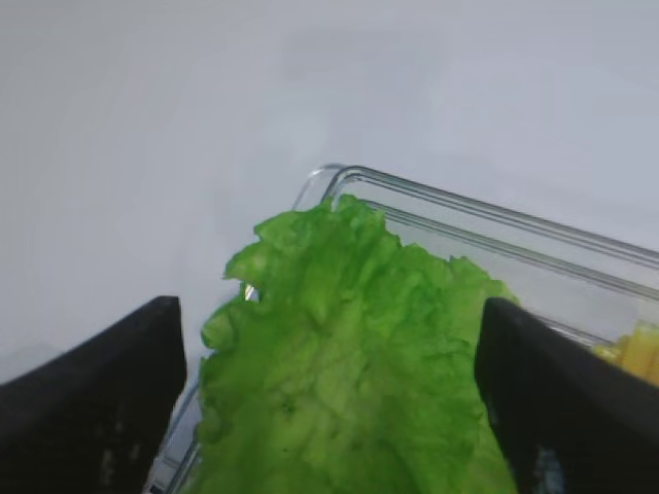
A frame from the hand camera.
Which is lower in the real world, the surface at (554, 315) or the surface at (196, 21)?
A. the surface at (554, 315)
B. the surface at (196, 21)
B
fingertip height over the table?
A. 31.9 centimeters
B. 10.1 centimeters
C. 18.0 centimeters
B
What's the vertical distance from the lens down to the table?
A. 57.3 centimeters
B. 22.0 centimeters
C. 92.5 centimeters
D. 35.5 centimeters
B
